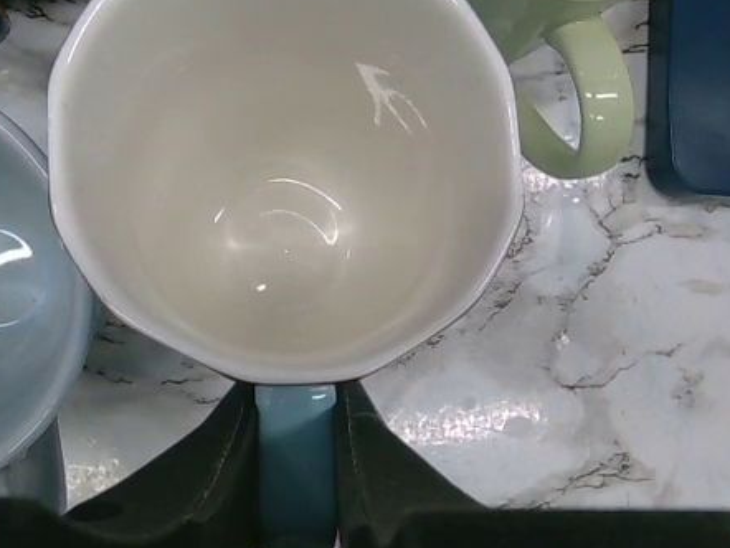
Camera distance of the surface at [86, 469], in m? 0.214
Tell me how far into the scene the surface at [701, 370] sits, measured from the camera. I need it in m. 0.267
Please report the distance between the lens and the surface at [502, 284]. I need it in m. 0.247
Which has more distance from the camera: the surface at [699, 230] or the surface at [370, 55]? surface at [699, 230]
